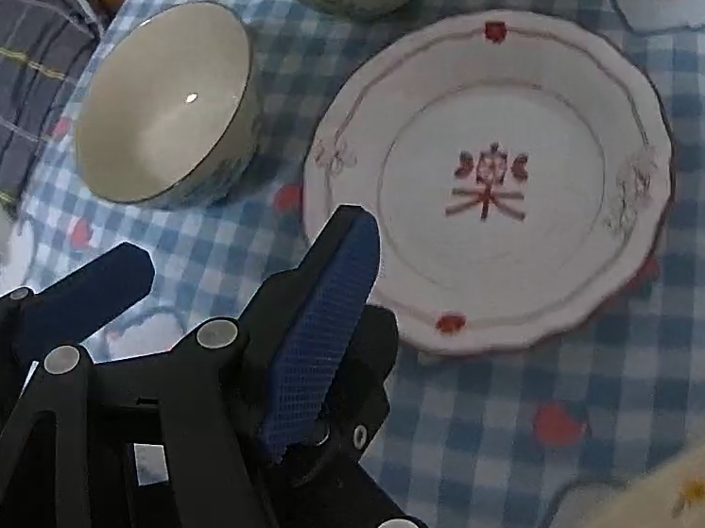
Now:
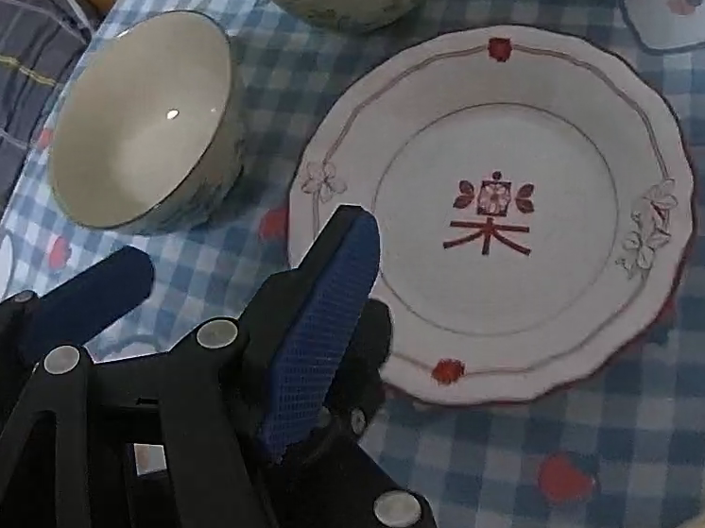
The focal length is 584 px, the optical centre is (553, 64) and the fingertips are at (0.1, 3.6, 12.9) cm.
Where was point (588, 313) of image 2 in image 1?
[578, 268]
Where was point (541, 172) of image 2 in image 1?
[535, 143]
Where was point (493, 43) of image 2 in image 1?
[489, 27]
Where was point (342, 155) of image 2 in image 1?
[352, 131]
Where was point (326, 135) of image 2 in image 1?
[336, 114]
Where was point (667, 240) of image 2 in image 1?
[648, 203]
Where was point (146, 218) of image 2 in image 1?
[167, 194]
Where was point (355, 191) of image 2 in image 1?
[364, 165]
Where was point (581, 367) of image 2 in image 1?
[572, 317]
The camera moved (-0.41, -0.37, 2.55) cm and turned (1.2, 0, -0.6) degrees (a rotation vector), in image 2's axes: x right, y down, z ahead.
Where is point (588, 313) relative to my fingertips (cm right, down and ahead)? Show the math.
Same point in image 1: (578, 268)
Lens distortion: too large to triangulate
Depth by eye ≈ 21.2 cm
Right of the camera ≈ 1.4 cm
Down from the camera ≈ 9.7 cm
Offset = (right, down, depth) - fingertips = (1.4, 9.7, 21.2) - (0.1, 3.6, 12.9) = (1.3, 6.1, 8.3) cm
Is that point where the fingertips would close? no
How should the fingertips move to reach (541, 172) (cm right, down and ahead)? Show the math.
Same point in image 1: (535, 143)
Lens distortion: small
With the camera's turn undone = (535, 143) rotated by (-1.2, 0, 0.6) degrees = (534, 155)
Disparity in y = 155 - 172 = -17 px
Pixels from centre = 155 - 64 = 91 px
Depth = (focal length · move down - pixels from centre · move ahead) / disparity = (584 · (-0.37) - 91 · 2.55) / (-17) = (-216.08 - 232.05) / (-17) = -448.13 / (-17) = 26.4 cm
Right of the camera = (x - centre x) · depth / focal length = (541 - 553) · 26.4 / 584 = -0.5 cm
Down from the camera = (y - centre y) · depth / focal length = (172 - 64) · 26.4 / 584 = 4.9 cm
Offset = (right, down, depth) - fingertips = (-0.5, 4.9, 26.4) - (0.1, 3.6, 12.9) = (-0.6, 1.3, 13.5) cm
Is that point where the fingertips would close? no
